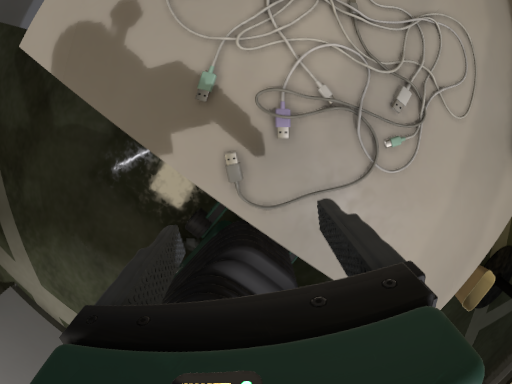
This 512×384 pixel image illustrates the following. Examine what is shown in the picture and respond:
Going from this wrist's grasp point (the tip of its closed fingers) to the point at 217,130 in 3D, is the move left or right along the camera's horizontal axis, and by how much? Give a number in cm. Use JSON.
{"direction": "left", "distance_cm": 3.5}

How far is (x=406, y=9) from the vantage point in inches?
8.93

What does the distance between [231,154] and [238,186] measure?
0.035m

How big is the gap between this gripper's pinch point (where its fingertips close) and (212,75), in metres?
0.162

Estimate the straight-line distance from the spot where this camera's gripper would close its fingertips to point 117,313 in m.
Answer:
0.122

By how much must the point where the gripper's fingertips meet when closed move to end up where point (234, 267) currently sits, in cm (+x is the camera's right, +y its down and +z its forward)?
(-4.3, 14.3, 38.0)

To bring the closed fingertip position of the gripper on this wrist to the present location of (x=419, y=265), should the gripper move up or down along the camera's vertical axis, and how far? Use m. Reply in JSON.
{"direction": "down", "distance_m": 0.081}

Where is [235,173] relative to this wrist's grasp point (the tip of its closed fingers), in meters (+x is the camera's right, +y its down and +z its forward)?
(-0.016, -0.045, 0.088)

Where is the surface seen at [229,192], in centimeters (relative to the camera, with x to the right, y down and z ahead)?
(-2.9, 0.1, 28.6)

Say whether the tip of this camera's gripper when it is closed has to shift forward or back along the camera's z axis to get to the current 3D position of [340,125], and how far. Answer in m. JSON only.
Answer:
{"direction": "forward", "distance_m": 0.083}

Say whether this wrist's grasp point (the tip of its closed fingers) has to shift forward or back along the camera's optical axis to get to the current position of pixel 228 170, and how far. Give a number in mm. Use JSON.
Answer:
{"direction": "forward", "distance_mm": 88}

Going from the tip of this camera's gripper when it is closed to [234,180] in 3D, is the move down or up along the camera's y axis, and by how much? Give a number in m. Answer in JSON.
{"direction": "up", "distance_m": 0.038}

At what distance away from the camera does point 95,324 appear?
0.064 m

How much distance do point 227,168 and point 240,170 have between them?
14mm

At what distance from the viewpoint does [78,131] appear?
99.9 cm

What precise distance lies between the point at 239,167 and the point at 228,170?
12mm

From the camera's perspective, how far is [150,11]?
0.752ft

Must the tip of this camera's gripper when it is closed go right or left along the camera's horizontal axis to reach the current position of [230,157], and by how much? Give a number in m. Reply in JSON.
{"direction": "left", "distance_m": 0.021}

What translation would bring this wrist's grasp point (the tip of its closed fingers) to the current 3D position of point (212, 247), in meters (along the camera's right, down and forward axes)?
(-0.111, 0.123, 0.498)

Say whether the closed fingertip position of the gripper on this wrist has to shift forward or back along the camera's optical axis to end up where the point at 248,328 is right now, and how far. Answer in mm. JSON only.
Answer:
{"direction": "back", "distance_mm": 125}
